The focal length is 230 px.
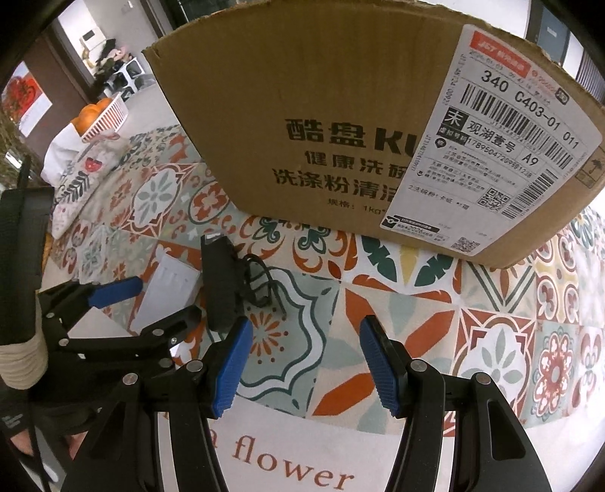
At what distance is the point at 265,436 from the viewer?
0.427 feet

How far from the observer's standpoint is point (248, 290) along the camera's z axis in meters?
0.15

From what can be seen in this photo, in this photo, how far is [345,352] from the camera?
0.478 ft

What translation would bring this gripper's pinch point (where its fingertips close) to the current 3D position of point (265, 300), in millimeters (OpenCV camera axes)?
(-29, -9, 29)

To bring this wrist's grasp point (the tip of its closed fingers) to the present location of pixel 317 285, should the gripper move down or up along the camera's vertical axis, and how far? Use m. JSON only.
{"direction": "up", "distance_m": 0.019}

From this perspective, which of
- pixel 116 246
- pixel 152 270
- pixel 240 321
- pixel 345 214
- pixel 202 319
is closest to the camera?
pixel 240 321

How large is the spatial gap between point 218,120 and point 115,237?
0.24m

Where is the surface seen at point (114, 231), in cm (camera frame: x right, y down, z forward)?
(-25.0, -3.8, 22.7)

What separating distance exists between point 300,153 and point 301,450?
0.608 ft

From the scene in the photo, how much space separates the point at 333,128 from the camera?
0.279ft

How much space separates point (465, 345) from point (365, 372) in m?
0.08

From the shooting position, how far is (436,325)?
141mm

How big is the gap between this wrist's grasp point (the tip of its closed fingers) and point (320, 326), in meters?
0.03

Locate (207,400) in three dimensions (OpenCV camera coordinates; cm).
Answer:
(-3.3, 4.7, 6.3)

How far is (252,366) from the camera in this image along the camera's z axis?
15.1 cm

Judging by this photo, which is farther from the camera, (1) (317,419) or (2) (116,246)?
(2) (116,246)

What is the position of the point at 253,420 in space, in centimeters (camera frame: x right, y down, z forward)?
(-3.7, 11.4, 13.6)

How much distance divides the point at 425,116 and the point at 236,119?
0.270 ft

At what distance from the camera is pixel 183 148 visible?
256mm

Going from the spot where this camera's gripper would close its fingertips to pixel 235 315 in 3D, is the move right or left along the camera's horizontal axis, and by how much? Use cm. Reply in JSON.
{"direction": "left", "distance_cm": 4.6}

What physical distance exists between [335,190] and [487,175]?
0.267 feet

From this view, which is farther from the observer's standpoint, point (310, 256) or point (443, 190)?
point (310, 256)

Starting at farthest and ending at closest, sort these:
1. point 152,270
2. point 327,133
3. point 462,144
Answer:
point 152,270 → point 327,133 → point 462,144

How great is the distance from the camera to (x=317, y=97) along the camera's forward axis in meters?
0.07

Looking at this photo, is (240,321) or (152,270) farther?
(152,270)

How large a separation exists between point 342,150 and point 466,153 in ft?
0.18

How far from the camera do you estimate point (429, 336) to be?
0.14m
